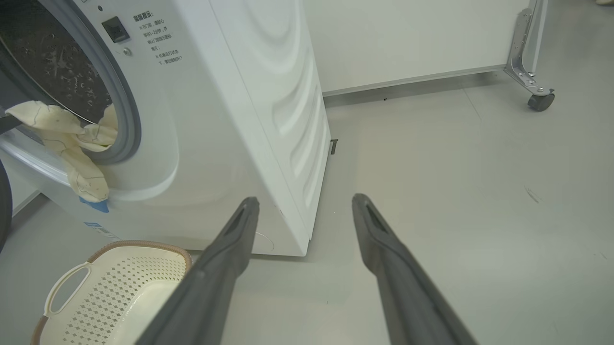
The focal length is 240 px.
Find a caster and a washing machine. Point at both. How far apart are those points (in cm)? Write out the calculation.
Caster: pixel (540, 101), depth ≈ 65.3 cm
Washing machine: pixel (230, 120), depth ≈ 27.1 cm
Difference across the image ≈ 78.1 cm
Depth difference = 65.3 − 27.1 = 38.2 cm
Total distance = √(difference across the image² + depth difference²) = √(78.1² + 38.2²) = 86.9 cm
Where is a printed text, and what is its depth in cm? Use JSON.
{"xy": [163, 40], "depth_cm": 21.7}
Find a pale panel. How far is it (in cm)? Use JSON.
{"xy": [407, 38], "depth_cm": 75.4}
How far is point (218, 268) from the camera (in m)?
0.071
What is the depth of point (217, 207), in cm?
40.9
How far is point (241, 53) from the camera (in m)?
0.284
